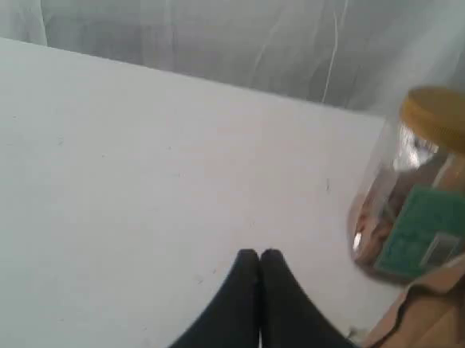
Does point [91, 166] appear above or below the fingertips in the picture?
Point [91, 166] appears above the fingertips in the picture.

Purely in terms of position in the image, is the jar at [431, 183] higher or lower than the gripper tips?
In the image, the jar at [431, 183] appears higher than the gripper tips.

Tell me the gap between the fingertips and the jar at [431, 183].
My estimate: 24.8 cm.

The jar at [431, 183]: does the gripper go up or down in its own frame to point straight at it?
It's down.

